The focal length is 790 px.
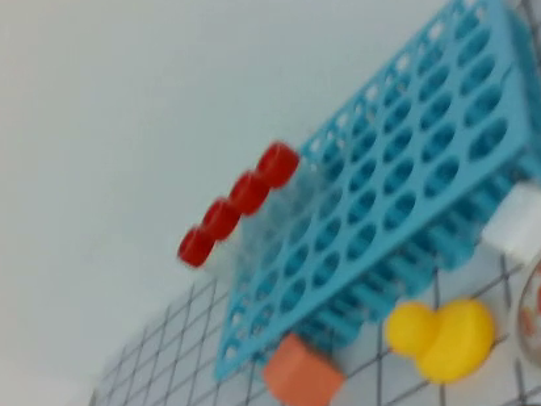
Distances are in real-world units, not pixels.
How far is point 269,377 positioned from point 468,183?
179mm

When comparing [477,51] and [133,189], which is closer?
[477,51]

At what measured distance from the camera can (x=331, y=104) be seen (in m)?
0.68

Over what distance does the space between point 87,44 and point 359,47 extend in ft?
0.74

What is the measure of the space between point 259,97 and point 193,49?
0.07m

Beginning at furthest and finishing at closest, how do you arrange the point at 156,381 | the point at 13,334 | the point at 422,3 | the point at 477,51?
1. the point at 13,334
2. the point at 156,381
3. the point at 422,3
4. the point at 477,51

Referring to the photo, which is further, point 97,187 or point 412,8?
point 97,187

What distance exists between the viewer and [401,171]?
0.49 metres

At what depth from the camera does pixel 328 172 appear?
58.2 centimetres

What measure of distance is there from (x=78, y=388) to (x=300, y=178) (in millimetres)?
530

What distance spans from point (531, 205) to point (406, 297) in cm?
11.3

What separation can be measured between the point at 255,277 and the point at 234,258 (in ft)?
0.11

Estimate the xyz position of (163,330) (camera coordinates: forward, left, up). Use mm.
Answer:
(803, 109, -131)

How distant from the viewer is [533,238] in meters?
0.40

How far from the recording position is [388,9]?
2.050ft

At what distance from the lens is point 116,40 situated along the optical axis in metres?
0.66

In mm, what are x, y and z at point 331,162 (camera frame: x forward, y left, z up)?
(582, -44, 30)

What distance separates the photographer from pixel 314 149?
640mm

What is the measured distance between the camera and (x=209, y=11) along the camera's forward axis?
2.093 ft

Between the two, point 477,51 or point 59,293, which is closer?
point 477,51

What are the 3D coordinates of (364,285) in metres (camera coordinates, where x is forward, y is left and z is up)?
(0.486, -0.057, -0.051)

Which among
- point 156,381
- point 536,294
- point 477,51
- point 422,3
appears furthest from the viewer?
point 156,381

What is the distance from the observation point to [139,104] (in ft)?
2.30
